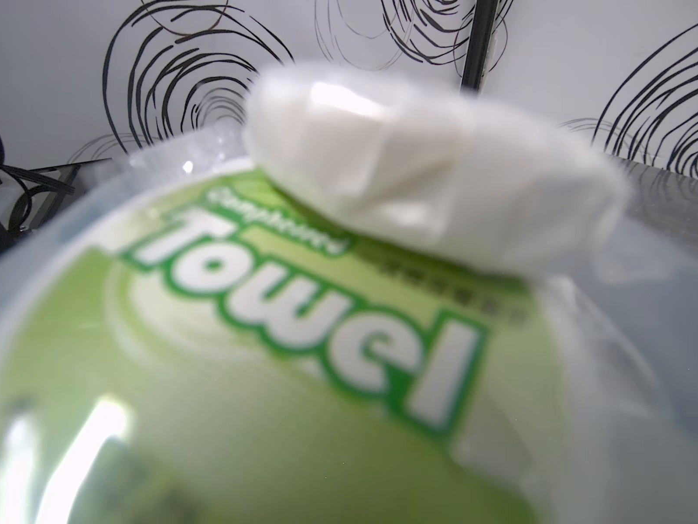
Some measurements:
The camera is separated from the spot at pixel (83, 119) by 41 cm.
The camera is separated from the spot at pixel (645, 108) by 46 cm.
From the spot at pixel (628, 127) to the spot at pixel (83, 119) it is 84 cm.
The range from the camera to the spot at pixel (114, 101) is 42 cm.
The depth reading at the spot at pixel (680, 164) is 44 cm.
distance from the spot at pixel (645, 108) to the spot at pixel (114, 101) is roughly 80 cm
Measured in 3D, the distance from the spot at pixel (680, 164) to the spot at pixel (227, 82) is 70 cm.
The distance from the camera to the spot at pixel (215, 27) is 43 cm.
